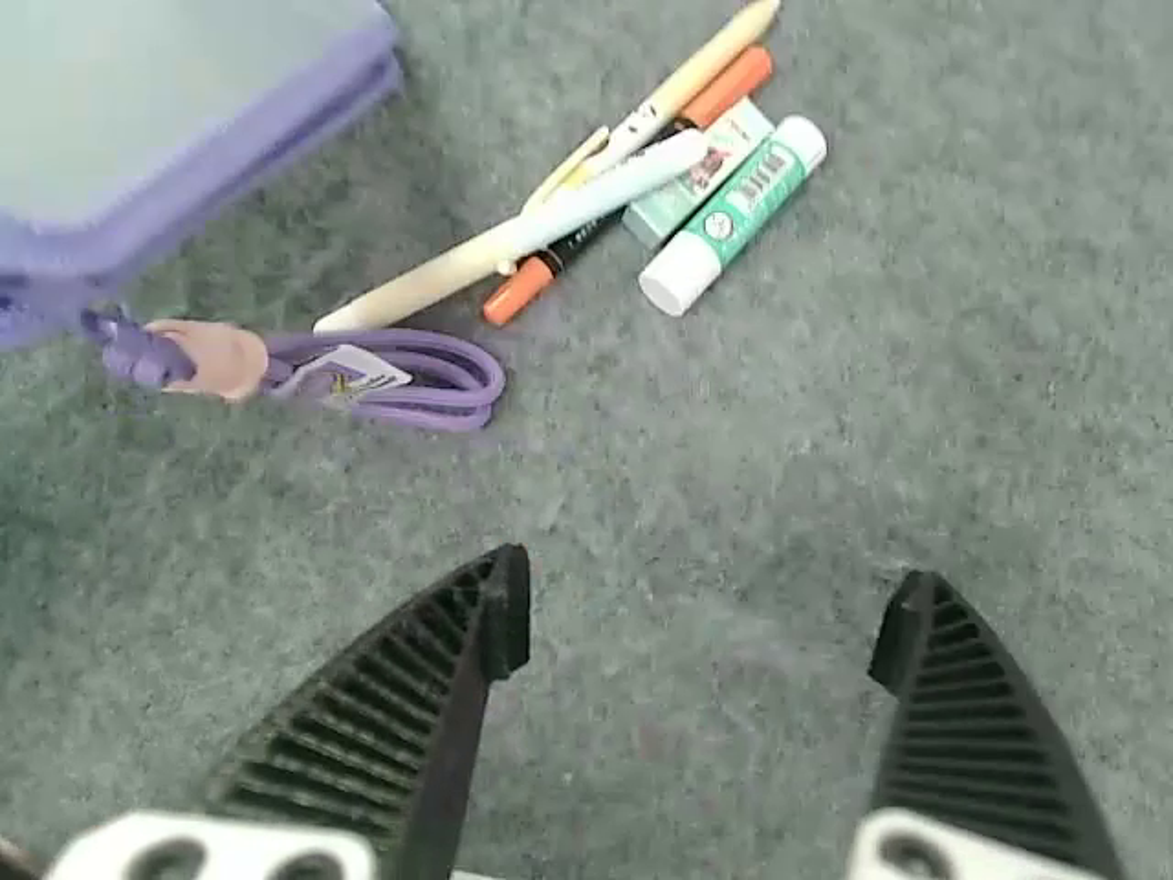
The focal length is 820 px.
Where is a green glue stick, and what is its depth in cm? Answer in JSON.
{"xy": [789, 156], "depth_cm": 28.8}
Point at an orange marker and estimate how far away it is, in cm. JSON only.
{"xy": [752, 68], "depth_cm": 30.0}
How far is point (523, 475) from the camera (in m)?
0.278
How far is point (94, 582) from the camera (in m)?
0.254
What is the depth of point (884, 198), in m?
0.313
